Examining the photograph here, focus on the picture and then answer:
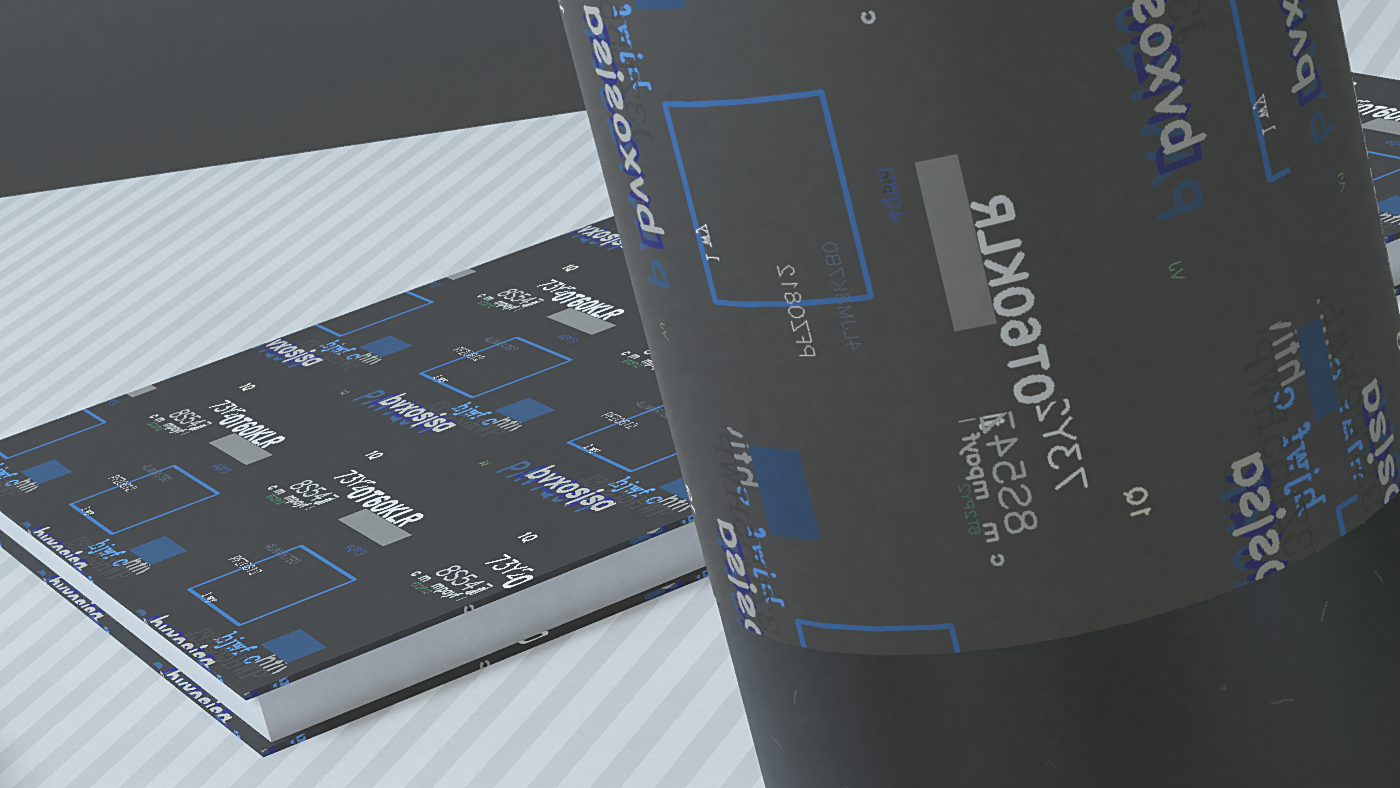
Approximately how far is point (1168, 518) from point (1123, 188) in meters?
0.03

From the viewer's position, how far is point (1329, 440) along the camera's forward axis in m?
0.37

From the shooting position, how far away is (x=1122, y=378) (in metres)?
0.35

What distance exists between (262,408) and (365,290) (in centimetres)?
9.7

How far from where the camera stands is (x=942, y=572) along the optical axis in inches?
14.25

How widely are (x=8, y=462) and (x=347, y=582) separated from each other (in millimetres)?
121

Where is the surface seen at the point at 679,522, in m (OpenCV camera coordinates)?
(-0.003, 0.018, 0.516)

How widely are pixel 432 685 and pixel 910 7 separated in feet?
0.61

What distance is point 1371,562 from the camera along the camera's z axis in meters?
0.37

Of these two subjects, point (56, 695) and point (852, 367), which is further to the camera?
point (56, 695)

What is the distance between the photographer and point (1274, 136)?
0.36m

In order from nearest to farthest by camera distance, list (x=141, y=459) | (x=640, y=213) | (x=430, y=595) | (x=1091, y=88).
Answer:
(x=1091, y=88) → (x=640, y=213) → (x=430, y=595) → (x=141, y=459)

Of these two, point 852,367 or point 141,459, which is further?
point 141,459

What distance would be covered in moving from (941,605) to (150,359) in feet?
1.20

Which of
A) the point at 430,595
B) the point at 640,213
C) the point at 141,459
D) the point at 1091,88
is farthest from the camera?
the point at 141,459

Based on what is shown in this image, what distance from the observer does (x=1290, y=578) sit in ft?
1.20

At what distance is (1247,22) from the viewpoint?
35.4cm

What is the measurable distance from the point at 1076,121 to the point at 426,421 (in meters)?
0.26

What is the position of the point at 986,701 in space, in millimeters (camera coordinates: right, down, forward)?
(28, 30, 366)

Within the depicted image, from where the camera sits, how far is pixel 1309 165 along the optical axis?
362mm

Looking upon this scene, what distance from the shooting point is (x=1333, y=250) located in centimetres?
36.6

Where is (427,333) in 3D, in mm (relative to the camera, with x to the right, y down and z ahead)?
(-46, -10, 638)
